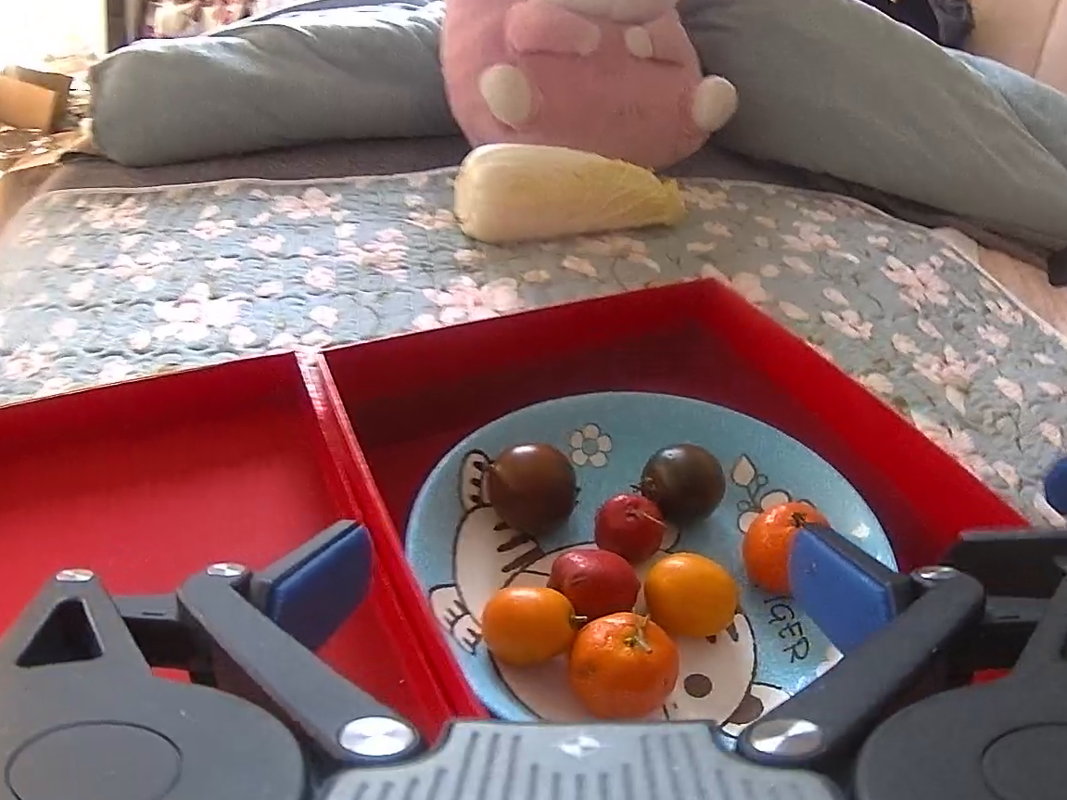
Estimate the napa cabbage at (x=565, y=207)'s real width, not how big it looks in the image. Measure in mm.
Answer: 75 mm.
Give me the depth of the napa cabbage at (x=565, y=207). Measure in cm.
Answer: 56.3 cm.
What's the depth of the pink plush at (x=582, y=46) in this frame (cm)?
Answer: 65.8 cm.
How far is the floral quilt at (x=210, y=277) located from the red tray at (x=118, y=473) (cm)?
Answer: 21.9 cm.
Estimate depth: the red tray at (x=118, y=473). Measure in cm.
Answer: 29.1 cm.
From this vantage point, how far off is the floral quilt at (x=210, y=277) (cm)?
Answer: 46.7 cm.
